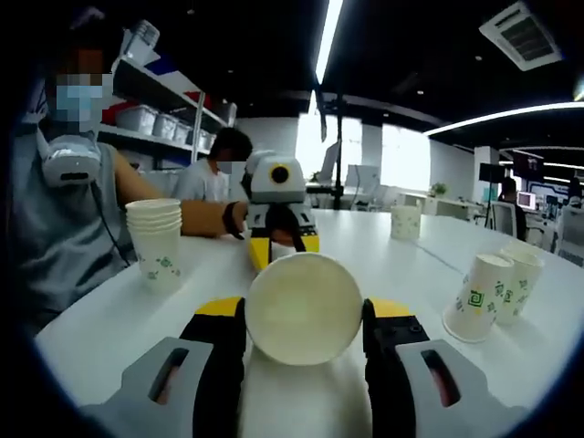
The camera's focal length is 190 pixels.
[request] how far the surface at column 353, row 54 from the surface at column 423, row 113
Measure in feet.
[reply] 8.3ft
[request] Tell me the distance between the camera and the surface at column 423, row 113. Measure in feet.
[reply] 11.4ft
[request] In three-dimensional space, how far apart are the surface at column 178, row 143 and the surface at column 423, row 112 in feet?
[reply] 16.0ft
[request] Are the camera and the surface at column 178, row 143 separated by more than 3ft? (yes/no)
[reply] yes
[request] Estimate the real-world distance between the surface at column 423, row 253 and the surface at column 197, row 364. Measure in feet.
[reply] 1.4ft
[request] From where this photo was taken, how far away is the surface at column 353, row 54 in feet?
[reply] 6.9ft
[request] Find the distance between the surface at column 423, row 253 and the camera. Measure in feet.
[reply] 1.2ft
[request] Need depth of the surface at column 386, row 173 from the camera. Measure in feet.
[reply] 15.5ft
